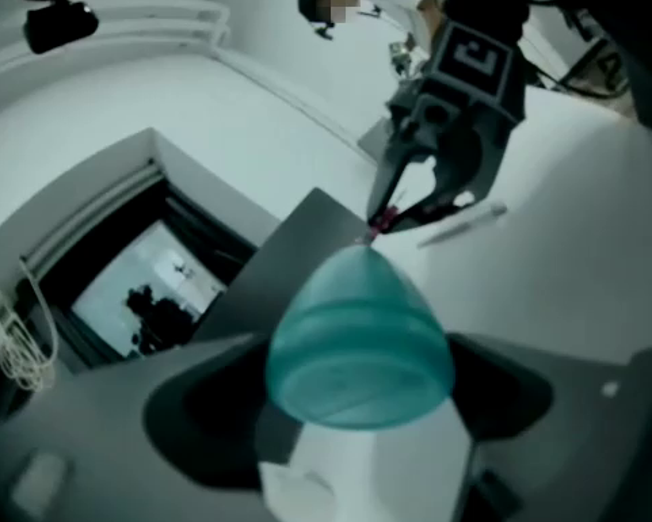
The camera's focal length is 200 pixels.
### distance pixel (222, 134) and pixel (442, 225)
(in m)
The distance is about 0.992 meters.

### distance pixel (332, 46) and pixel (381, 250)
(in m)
The distance is about 1.695 meters.

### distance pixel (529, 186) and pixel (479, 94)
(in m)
The distance is about 0.189 meters.

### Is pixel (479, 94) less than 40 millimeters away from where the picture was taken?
no

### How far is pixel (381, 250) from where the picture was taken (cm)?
I'd say 52.7 centimeters.

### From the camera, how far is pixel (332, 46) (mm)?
Pixel (332, 46) sits about 1076 millimeters away.

